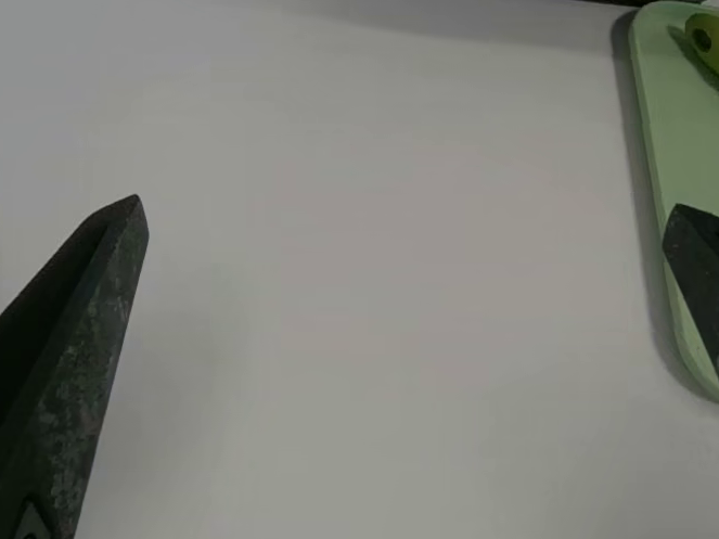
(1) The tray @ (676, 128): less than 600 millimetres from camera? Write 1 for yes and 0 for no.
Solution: 1
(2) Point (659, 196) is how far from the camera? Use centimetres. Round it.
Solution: 37
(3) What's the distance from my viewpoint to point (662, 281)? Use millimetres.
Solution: 360
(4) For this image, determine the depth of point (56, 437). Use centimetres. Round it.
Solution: 8
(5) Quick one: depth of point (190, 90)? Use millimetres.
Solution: 376
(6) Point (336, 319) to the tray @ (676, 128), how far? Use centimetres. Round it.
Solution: 23
